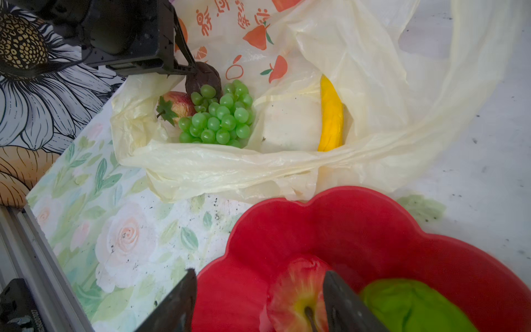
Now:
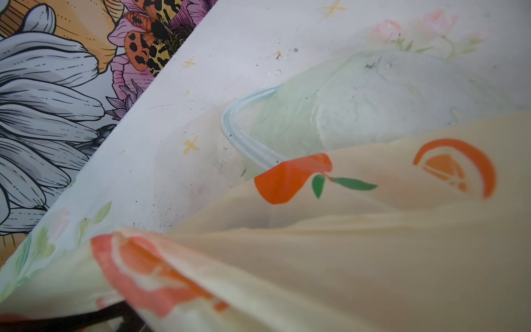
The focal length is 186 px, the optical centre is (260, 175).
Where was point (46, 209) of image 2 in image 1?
[74, 137]
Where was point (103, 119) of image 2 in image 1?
[114, 79]
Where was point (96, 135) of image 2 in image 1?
[110, 89]
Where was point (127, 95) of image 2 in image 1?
hidden
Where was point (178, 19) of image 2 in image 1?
hidden
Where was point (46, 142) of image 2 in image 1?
[79, 88]
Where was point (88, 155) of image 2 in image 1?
[104, 103]
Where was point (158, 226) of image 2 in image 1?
hidden
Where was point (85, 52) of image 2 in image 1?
hidden
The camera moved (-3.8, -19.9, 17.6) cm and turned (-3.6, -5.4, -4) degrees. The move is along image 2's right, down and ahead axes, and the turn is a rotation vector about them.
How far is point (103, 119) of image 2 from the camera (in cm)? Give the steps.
In image 1: (114, 79)
Lens distortion: small, but non-square pixels can throw off triangulation
Depth by eye ≈ 32.3 cm
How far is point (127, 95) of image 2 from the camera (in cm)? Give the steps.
In image 1: hidden, so can't triangulate
Depth by eye ≈ 33.4 cm
